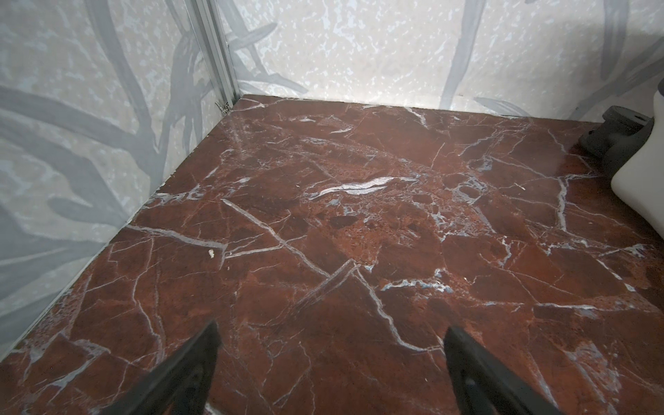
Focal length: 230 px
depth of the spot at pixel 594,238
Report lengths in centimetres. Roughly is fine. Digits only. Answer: 21
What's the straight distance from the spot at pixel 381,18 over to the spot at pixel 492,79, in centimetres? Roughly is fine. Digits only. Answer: 20
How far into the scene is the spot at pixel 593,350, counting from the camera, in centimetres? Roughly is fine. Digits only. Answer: 16
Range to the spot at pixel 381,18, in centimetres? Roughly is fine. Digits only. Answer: 34
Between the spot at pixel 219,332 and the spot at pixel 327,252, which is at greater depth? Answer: spot at pixel 327,252
